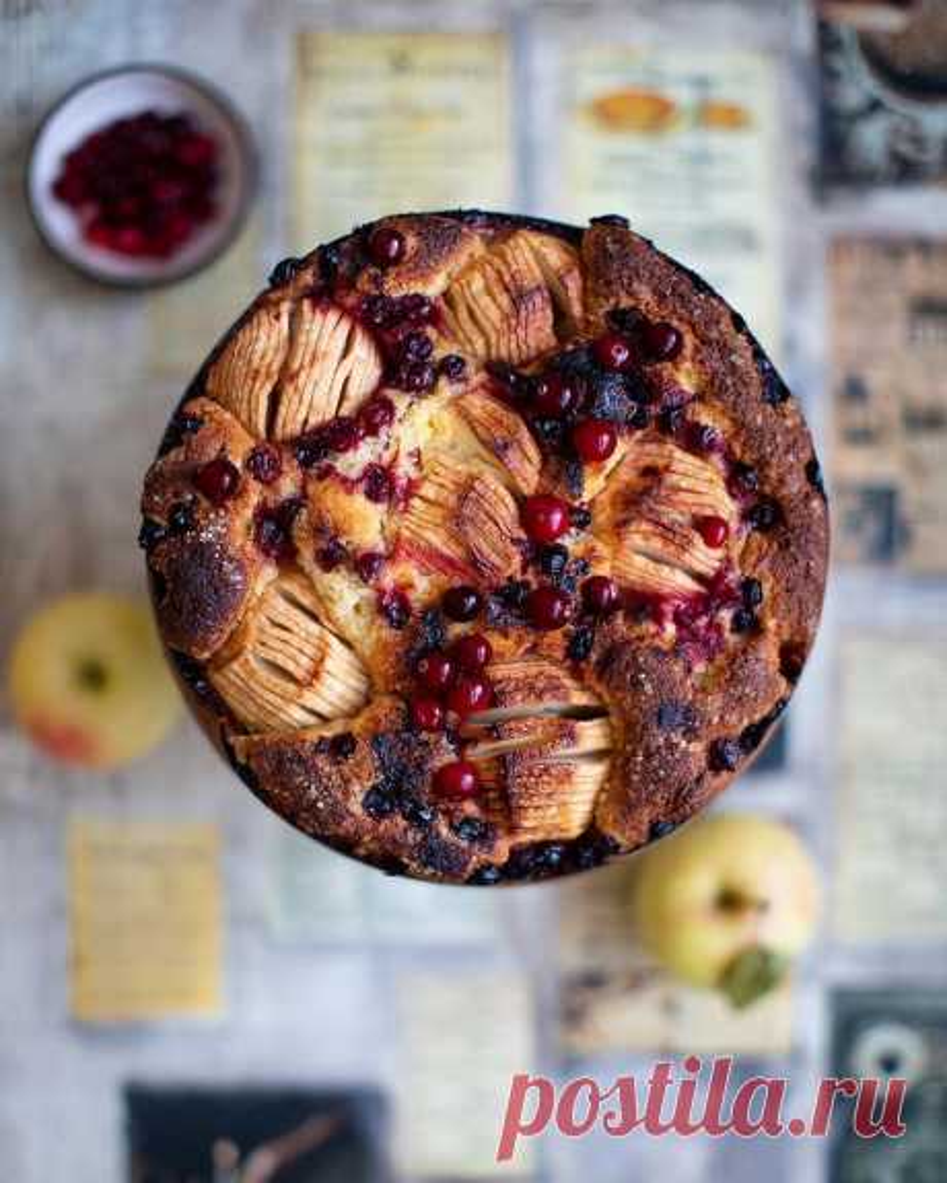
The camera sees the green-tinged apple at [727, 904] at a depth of 0.865 m.
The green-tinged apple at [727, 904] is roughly 0.072 m across.
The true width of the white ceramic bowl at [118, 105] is 0.091 m.
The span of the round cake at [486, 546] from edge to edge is 0.225 m.
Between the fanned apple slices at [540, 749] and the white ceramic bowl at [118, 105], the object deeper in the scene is the white ceramic bowl.
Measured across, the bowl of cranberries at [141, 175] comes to 0.091 m.
